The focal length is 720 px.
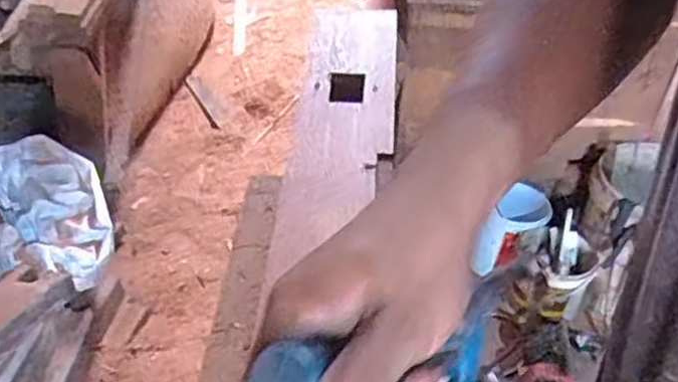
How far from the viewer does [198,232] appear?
2001mm

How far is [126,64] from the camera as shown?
2.06 metres

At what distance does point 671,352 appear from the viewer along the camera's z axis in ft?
0.94

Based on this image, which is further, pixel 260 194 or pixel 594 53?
pixel 260 194

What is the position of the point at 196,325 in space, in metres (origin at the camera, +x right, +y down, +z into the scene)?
(-0.344, 0.324, 1.714)

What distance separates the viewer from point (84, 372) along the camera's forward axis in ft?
4.75

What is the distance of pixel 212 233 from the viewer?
2012mm

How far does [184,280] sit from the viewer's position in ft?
5.96

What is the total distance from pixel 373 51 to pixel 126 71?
4.610 ft

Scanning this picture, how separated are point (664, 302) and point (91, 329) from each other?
4.724 ft

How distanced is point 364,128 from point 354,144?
0.03 m

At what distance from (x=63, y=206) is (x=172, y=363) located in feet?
1.38

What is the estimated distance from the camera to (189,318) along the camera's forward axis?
1726 millimetres

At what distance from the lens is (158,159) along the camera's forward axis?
2.19m

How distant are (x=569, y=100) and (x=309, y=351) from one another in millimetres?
198

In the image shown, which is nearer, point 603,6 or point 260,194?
point 603,6

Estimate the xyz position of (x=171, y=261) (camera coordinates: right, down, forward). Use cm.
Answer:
(-43.9, 18.6, 186.9)

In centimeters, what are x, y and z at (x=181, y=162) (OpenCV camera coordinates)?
(-48.7, -8.6, 222.7)

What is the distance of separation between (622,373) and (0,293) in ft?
3.89

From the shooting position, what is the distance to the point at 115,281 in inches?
66.82
